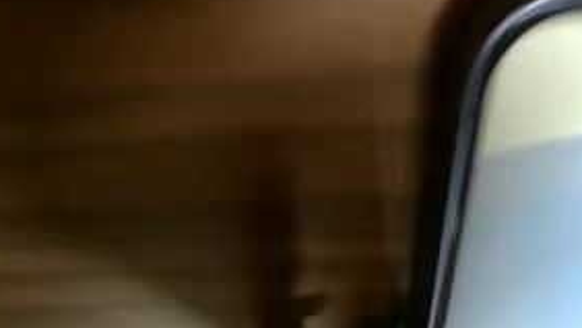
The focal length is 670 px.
Relative to the camera, pixel x=248, y=312 sits at a depth of 9 centimeters.
In camera coordinates, pixel x=65, y=135 has a depth of 7 centimeters.
distance from pixel x=248, y=312 to pixel x=77, y=277 is roughly 2 centimeters
The camera's distance to pixel x=15, y=263 comes out to 8 centimeters.
Pixel x=294, y=106 has a depth from the camera of 7 centimeters.
Pixel x=77, y=277 sits 8 centimeters from the camera.
